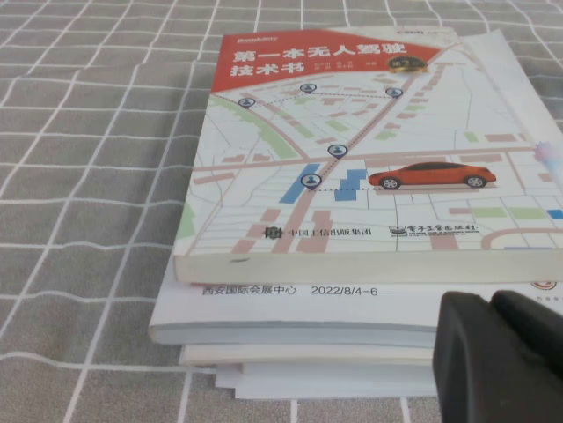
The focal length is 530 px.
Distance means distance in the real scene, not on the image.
What is the distance between the spot at <62, 142> and the spot at <49, 41>, measured point to point?
roughly 0.195 metres
Tell me how much more distant the spot at <49, 41> is than the spot at <40, 350>.
That's about 0.275 metres.
the spot at <366, 215> vs the spot at <259, 131>, which is further away
Probably the spot at <259, 131>.
Let me know the depth of the spot at <296, 200>.
The spot at <296, 200> sits about 0.251 metres away.
